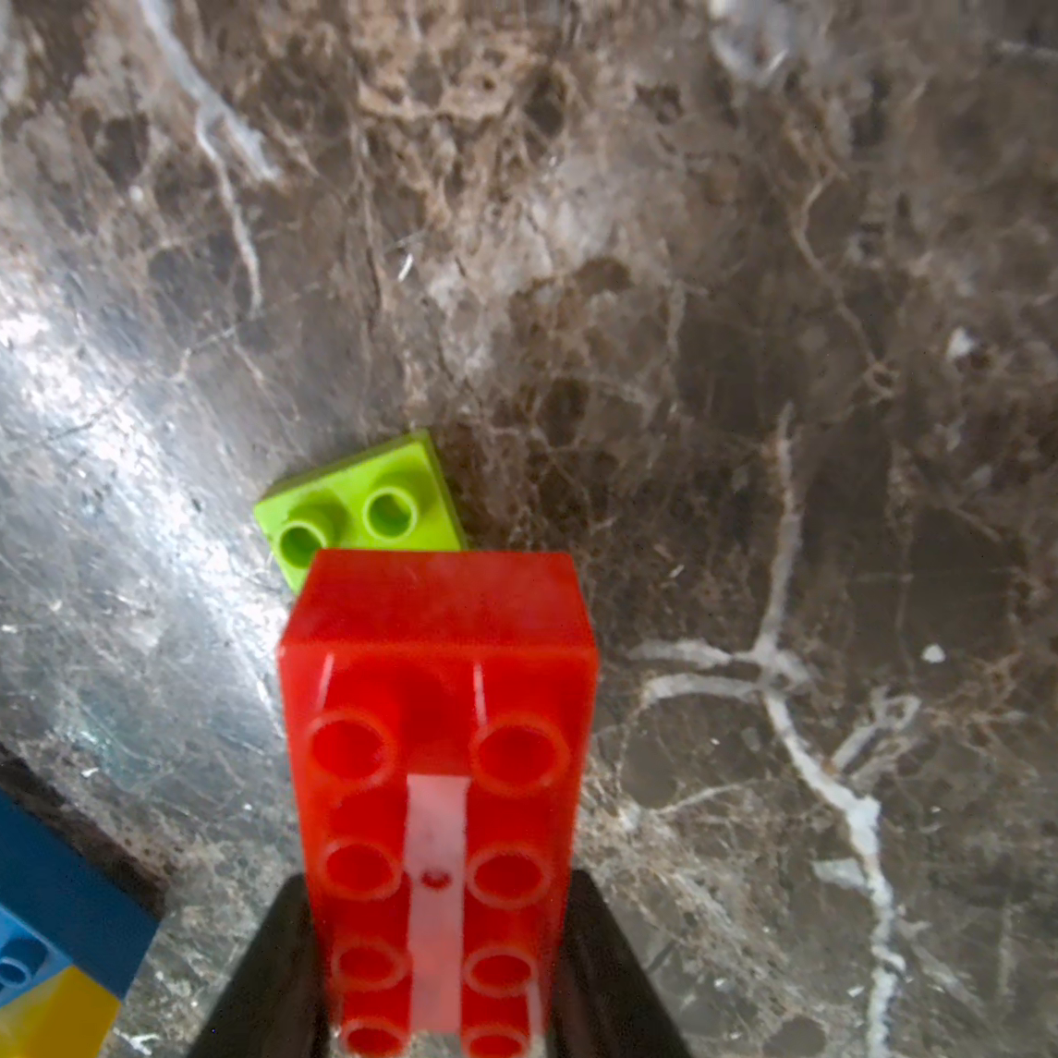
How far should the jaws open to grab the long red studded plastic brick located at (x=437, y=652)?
That'd be about 3.1 cm.
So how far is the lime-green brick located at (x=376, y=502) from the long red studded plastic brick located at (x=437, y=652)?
Around 4.9 cm, point to point.
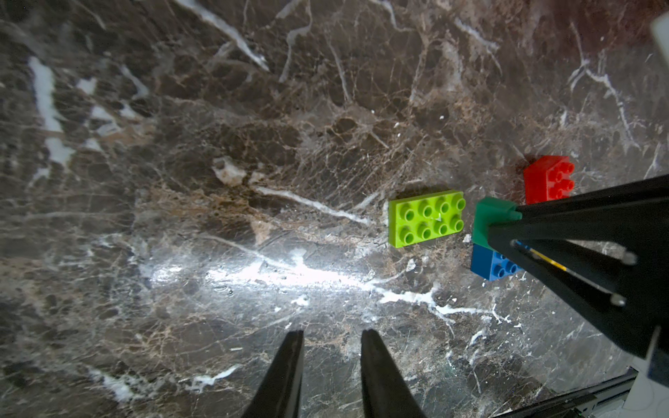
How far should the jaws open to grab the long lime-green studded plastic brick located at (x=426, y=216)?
That'd be about 3.1 cm.
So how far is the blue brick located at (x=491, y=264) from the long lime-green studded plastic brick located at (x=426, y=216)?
Around 8.8 cm, point to point.
